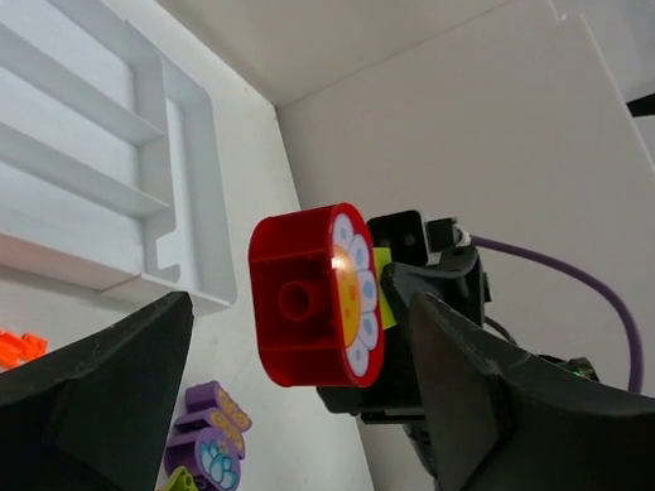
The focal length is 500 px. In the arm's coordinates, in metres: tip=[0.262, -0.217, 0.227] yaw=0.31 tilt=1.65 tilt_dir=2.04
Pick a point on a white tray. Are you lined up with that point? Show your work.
White tray: at (47, 260)
Spot straight below the gripper: left of the image
Offset right in the image ≈ 0.010 m
Offset up in the image ≈ 0.131 m
Image right, in the arm's axes = (cos(yaw), sin(yaw)) = (cos(0.31), sin(0.31)) = (0.952, 0.305)
Image up, in the arm's axes = (-sin(yaw), cos(yaw)) = (-0.305, 0.952)
Move = offset right × image right + offset up × image up = 0.010 × (0.952, 0.305) + 0.131 × (-0.305, 0.952) = (-0.030, 0.128) m
New position = tip + move = (0.262, -0.217) + (-0.030, 0.128) = (0.232, -0.089) m
Distance to move = √((-0.030)² + 0.128²) = 0.131 m
Lined up (within 0.02 m)? 0.131 ≥ 0.02, so no
